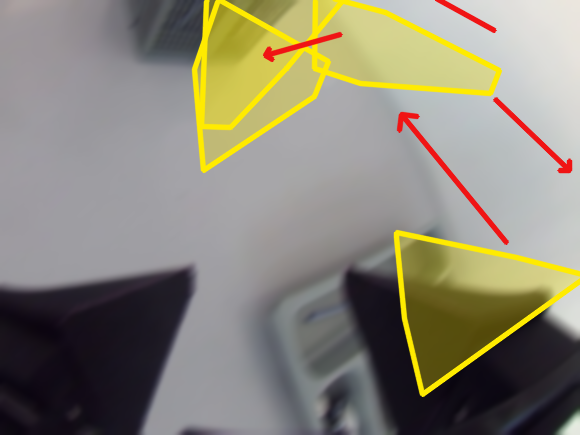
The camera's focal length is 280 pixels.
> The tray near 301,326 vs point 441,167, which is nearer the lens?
The tray near 301,326
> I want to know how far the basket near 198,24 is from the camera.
~21.1 cm
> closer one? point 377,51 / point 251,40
Point 251,40
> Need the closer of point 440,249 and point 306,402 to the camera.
Point 306,402
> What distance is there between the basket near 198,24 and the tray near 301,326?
~31.6 cm
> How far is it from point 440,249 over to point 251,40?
~43.1 cm
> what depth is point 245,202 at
~25.8 cm
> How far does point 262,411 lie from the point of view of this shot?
~19.9 cm
